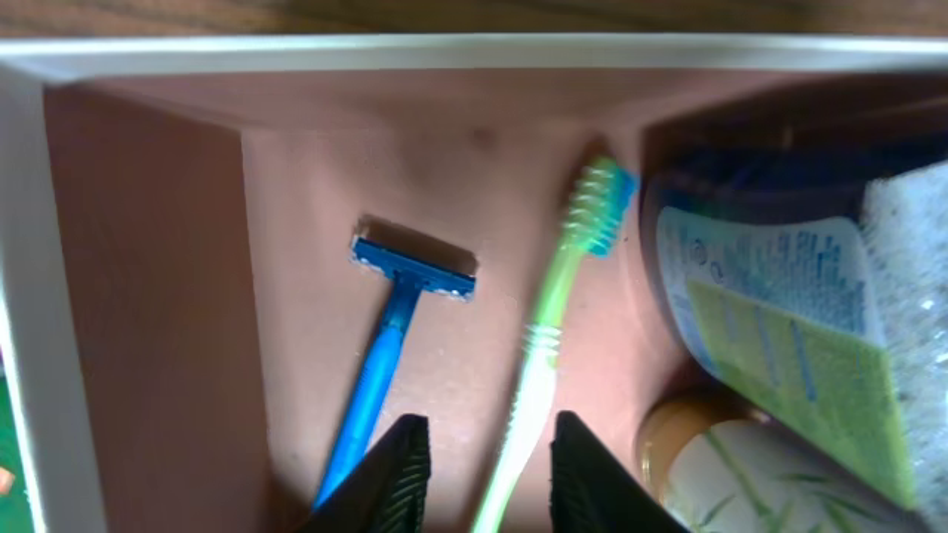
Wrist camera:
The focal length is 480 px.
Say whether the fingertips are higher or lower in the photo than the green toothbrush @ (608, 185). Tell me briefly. The fingertips are lower in the photo.
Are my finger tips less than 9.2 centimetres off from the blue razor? Yep
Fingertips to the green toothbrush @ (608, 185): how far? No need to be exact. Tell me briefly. Roughly 10 centimetres.
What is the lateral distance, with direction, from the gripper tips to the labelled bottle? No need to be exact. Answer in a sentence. It's 7 centimetres right.
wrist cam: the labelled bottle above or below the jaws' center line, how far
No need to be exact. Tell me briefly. 4 centimetres down.
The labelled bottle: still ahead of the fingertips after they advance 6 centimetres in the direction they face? Nope
